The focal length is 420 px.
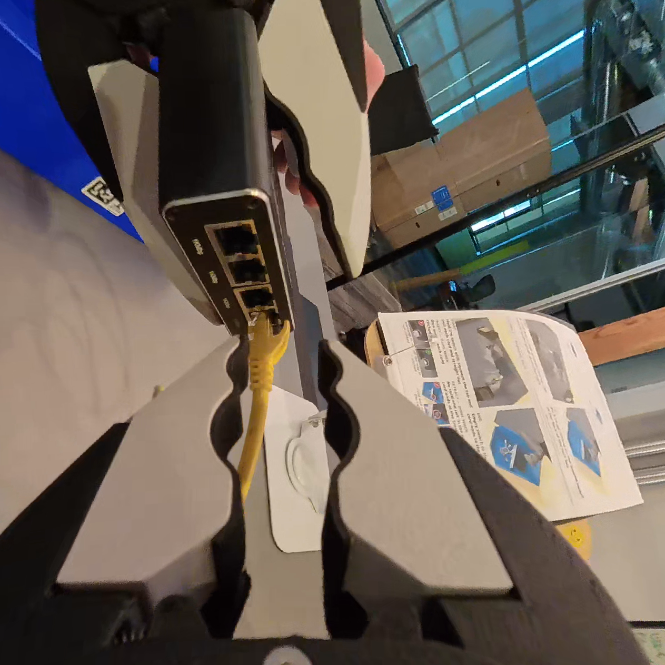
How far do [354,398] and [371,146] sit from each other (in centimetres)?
136.0

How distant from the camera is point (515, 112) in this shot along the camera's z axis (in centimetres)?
390.7

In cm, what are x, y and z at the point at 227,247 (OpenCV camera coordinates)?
(-3.1, -2.3, 12.2)

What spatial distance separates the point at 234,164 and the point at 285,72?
0.202 feet

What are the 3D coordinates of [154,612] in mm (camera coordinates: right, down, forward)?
(-27, 42, 56)

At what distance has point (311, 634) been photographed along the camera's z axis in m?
0.479

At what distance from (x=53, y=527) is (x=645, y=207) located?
557.1cm

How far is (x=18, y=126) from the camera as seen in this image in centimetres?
33.4

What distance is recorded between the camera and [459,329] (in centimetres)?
60.0

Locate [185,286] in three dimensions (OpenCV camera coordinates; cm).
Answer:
(-5.7, -1.7, 16.1)

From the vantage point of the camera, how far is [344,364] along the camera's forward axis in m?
0.117

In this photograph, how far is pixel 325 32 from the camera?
0.150m

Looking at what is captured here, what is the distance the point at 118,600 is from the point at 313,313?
791 mm

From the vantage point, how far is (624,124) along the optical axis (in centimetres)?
440.0

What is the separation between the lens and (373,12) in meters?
5.163

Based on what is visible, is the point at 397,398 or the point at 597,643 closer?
the point at 597,643

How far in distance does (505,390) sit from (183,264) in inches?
20.30

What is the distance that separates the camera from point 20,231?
1.111 ft

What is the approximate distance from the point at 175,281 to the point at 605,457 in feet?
2.166
